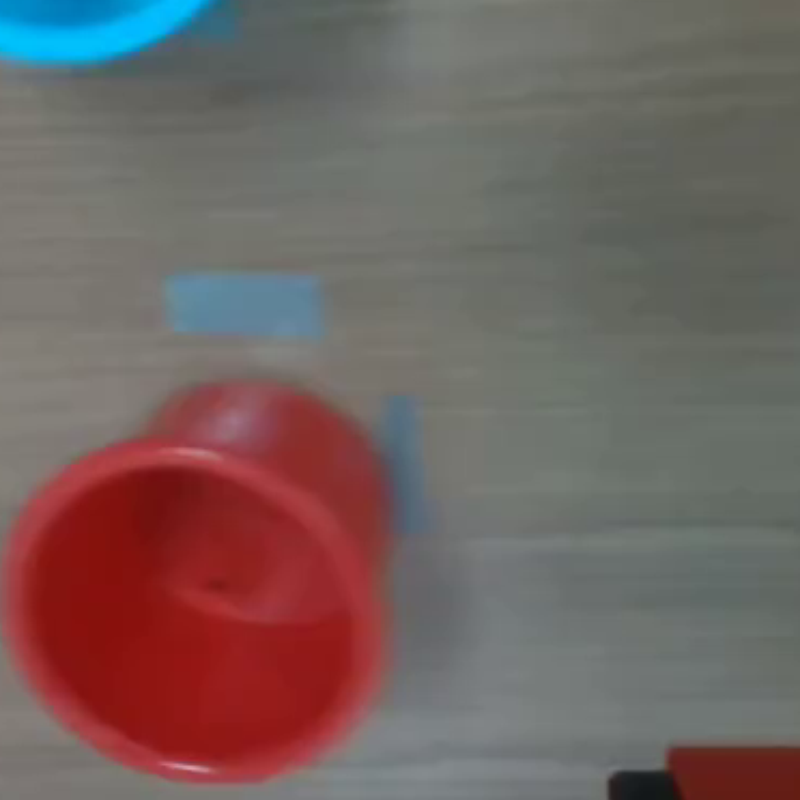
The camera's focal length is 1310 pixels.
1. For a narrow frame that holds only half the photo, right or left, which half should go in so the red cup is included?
left
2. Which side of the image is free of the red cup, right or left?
right
